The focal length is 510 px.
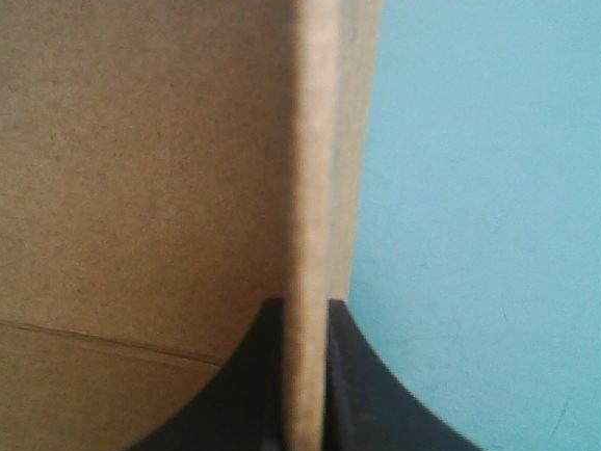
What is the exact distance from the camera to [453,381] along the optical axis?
274 millimetres

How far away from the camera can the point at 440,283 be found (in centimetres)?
27.8

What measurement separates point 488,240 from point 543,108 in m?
0.081

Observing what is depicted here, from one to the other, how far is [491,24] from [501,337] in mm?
174

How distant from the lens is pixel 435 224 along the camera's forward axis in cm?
28.1

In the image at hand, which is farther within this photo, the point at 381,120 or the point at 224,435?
the point at 381,120

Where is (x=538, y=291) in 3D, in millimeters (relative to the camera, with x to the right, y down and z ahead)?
(125, 35, 276)

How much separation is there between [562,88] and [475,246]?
0.102m

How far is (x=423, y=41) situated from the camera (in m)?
0.291

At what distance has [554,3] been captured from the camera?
292 millimetres

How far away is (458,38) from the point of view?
0.291 metres

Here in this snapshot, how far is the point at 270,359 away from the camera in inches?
3.58

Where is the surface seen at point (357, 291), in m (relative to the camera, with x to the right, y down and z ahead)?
(0.031, 0.036, 0.280)

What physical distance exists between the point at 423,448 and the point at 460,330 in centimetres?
22.2

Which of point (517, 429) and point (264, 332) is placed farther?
point (517, 429)

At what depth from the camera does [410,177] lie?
11.18 inches

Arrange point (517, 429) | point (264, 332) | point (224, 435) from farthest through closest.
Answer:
1. point (517, 429)
2. point (264, 332)
3. point (224, 435)

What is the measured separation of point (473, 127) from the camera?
28.6cm

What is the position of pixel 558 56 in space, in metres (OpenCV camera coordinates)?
(0.145, -0.095, 0.289)

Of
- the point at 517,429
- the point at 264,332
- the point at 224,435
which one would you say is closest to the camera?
the point at 224,435

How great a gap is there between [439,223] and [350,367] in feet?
0.673

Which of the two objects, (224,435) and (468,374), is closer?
(224,435)

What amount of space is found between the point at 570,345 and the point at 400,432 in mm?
242
